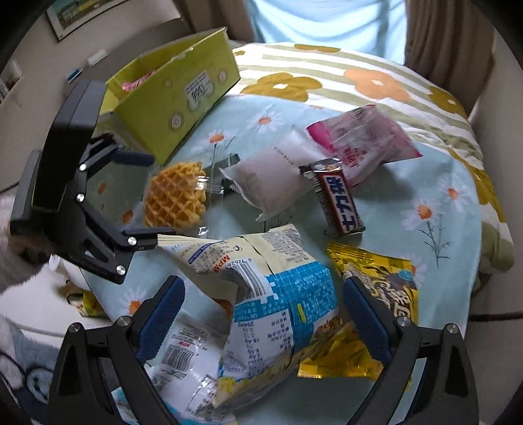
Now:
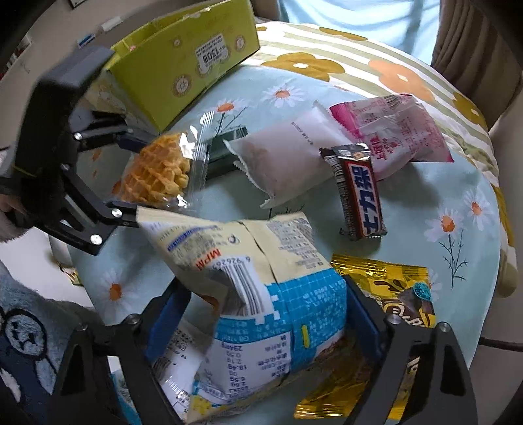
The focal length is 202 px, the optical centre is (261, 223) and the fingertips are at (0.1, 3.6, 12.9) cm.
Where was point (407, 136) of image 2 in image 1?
[375, 142]
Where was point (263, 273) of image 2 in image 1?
[262, 268]
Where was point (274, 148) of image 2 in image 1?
[262, 172]
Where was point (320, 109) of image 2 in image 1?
[297, 132]
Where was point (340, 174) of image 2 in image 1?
[317, 185]
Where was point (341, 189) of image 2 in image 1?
[320, 197]
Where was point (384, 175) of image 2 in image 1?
[358, 179]
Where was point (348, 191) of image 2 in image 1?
[326, 198]
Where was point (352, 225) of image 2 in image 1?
[333, 225]
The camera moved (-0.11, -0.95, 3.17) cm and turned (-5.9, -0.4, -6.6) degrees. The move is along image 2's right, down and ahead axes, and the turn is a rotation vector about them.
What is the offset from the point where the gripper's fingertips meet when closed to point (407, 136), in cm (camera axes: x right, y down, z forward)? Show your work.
In image 1: (375, 142)
Lens distortion: too large to triangulate
Depth by eye ≈ 13.2 cm
Right of the camera ≈ 13.1 cm
Down from the camera ≈ -7.8 cm
Offset = (right, down, depth) - fingertips = (13.1, -7.8, 13.2) - (0.1, 3.6, 12.9) = (13.0, -11.4, 0.3) cm
Would closing now pinch that exact spot? no
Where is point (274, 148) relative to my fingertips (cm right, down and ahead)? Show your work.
In image 1: (262, 172)
Lens distortion: small
With the camera's turn undone = (262, 172) rotated by (5.9, 0.4, 6.6) degrees = (271, 150)
Disparity in x = 271 - 274 = -3 px, too small to triangulate
Depth by eye ≈ 14.6 cm
Right of the camera ≈ 0.9 cm
Down from the camera ≈ -5.7 cm
Offset = (right, down, depth) - fingertips = (0.9, -5.7, 14.6) - (0.1, 3.6, 12.9) = (0.8, -9.3, 1.7) cm
Would closing now pinch that exact spot? no
